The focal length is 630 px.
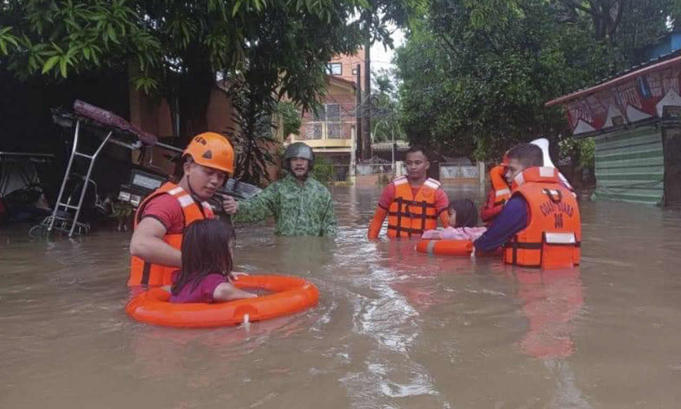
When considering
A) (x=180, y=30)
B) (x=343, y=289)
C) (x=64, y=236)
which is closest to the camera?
(x=343, y=289)

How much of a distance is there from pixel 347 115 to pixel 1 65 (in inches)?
1270

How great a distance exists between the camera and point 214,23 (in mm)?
7328

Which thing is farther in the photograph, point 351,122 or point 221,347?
point 351,122

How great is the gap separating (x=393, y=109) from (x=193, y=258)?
39867mm

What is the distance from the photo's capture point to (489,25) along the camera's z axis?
1262 cm

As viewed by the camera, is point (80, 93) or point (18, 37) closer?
point (18, 37)

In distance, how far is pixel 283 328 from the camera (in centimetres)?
342

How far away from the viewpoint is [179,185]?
3930 mm

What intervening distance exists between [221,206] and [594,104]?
994cm

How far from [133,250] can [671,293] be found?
11.5 feet

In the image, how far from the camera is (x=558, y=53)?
46.1 feet

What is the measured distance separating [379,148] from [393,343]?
4119cm

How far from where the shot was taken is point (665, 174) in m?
11.9

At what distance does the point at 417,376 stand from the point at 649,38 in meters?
14.7

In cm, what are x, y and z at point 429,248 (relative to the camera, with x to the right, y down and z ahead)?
(82, 41, 579)

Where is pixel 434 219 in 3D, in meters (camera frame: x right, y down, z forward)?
(0.96, 0.16, 6.45)

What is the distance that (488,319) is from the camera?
3.59m

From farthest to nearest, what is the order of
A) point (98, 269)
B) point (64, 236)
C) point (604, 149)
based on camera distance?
point (604, 149) > point (64, 236) > point (98, 269)

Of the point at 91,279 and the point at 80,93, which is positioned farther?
the point at 80,93

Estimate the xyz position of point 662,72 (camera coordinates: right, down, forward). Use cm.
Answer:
(551, -226, 1077)

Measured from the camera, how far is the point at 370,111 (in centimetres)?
3600

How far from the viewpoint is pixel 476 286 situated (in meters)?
4.55
